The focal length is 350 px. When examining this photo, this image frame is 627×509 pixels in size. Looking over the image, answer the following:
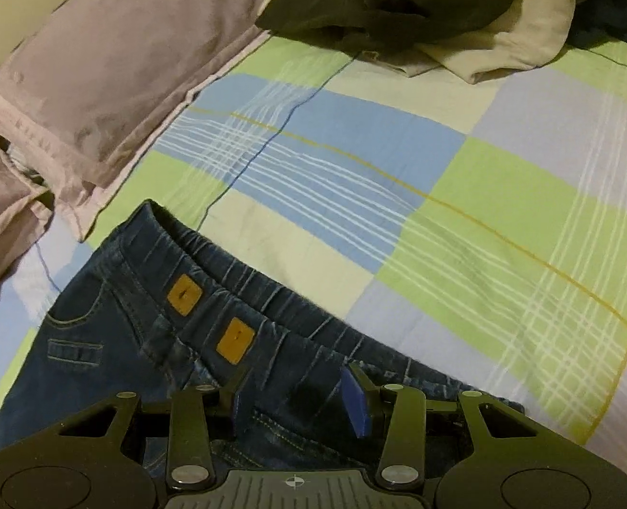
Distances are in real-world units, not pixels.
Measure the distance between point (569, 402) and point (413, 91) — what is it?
0.27 meters

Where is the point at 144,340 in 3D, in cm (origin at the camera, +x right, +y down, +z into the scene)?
(-13.4, 6.7, 26.0)

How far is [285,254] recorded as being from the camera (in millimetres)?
261

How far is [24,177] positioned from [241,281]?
482 millimetres

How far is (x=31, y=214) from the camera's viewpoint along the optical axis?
42.1cm

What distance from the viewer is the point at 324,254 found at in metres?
0.25

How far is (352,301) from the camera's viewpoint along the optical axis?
22.3cm

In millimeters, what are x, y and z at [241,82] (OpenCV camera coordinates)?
(-86, -216, 410)

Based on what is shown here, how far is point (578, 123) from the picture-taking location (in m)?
0.21

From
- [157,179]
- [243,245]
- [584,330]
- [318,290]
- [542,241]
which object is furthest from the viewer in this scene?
[157,179]

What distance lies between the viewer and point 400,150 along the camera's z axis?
268 mm

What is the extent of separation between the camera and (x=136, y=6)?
17.05 inches

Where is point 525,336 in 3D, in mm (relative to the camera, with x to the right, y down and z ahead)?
(116, 42, 169)

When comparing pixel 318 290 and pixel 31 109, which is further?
pixel 31 109

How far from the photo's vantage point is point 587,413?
136 millimetres

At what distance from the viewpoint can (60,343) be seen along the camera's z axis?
297 millimetres

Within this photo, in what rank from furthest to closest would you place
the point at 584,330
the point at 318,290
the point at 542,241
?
the point at 318,290 > the point at 542,241 > the point at 584,330

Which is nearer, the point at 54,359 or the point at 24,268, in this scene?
the point at 54,359

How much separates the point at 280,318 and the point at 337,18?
0.30m

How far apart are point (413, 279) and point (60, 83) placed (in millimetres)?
554

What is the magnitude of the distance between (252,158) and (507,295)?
0.25m

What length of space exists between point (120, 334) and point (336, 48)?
376 mm

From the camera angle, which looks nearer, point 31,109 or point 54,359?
point 54,359
